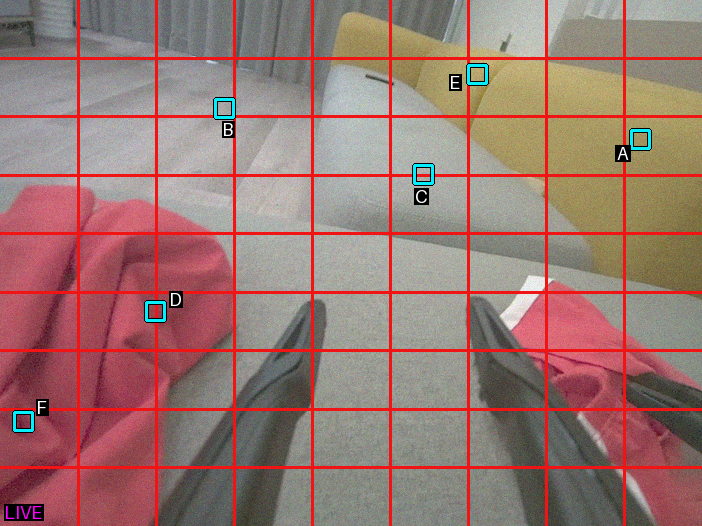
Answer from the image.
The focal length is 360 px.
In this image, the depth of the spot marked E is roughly 155.4 centimeters.
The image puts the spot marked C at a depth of 69.5 centimeters.
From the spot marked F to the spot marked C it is 66.0 centimeters.
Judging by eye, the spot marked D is 18.4 centimeters from the camera.
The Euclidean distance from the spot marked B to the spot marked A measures 201.1 centimeters.
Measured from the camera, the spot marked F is 13.1 centimeters away.
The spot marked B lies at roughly 209.9 centimeters from the camera.
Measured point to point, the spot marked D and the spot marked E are 174.7 centimeters apart.
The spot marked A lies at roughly 68.5 centimeters from the camera.
